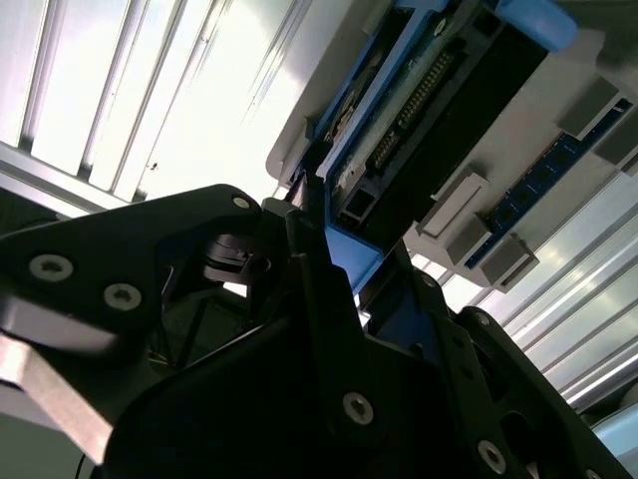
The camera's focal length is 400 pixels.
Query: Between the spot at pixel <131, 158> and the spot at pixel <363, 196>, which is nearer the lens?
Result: spot at pixel <363, 196>
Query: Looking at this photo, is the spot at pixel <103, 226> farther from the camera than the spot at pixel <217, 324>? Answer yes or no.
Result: no
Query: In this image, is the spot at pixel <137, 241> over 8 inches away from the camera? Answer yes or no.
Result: no
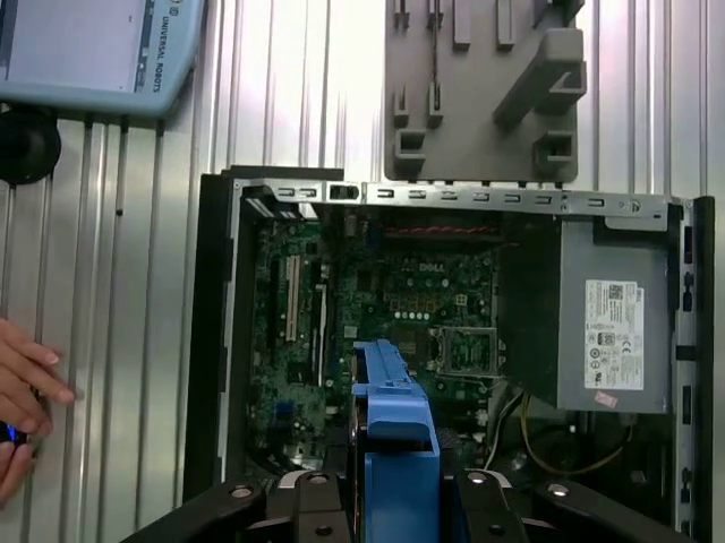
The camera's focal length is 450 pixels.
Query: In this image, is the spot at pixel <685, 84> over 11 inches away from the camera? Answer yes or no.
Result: yes
